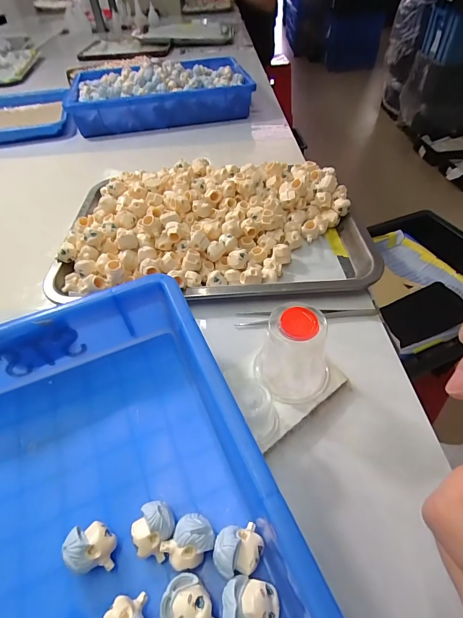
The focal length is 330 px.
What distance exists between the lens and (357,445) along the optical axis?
235 mm

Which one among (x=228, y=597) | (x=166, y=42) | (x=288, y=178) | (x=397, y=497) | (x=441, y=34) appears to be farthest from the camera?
(x=441, y=34)

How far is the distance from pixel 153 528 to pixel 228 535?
0.140 feet

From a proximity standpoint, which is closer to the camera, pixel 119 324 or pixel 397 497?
pixel 397 497

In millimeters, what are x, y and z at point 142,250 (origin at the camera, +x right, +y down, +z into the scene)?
(-92, -61, 339)

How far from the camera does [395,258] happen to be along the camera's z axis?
0.66m

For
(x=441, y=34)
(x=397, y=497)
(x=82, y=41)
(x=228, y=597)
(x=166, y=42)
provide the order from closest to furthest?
(x=228, y=597)
(x=397, y=497)
(x=166, y=42)
(x=82, y=41)
(x=441, y=34)

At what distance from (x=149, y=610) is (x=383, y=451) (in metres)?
0.17

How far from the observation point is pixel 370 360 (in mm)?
281

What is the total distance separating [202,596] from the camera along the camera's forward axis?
165mm

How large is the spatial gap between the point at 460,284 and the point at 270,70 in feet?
6.23

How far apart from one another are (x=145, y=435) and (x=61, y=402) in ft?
0.26

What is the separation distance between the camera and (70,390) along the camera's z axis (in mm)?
272

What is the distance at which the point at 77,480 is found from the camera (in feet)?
0.73

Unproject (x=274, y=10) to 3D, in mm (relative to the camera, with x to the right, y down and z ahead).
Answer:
(238, -1668, 1827)

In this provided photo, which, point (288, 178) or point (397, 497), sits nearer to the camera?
point (397, 497)

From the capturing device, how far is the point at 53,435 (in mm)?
248

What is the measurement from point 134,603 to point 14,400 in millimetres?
178

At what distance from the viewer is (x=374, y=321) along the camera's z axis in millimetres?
309

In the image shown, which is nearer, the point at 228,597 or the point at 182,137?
the point at 228,597

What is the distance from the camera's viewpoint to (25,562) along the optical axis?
7.67 inches

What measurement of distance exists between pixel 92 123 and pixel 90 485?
0.65 meters

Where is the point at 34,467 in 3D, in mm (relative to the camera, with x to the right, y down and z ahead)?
(-140, 112, 233)
